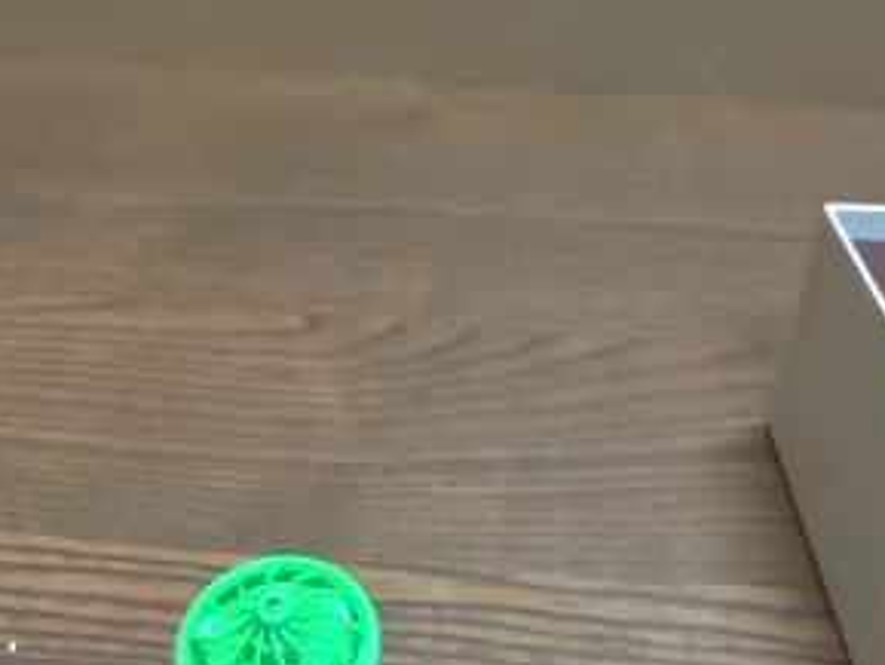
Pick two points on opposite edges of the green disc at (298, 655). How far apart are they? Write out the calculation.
Physical span: about 4.9 cm
Edges: (176, 655), (378, 655)
Apparent span = 378 - 176 = 202 px
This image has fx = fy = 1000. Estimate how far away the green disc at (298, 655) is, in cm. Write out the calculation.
Distance from the camera = focal length * physical span / apparent span = 1000 * 4.9 / 202 = 24.3 cm
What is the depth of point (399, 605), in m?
0.283
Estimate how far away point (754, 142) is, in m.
0.549
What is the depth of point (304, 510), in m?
0.313
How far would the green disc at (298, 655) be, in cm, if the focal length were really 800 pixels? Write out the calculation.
Distance from the camera = focal length * physical span / apparent span = 800 * 4.9 / 202 = 19.4 cm
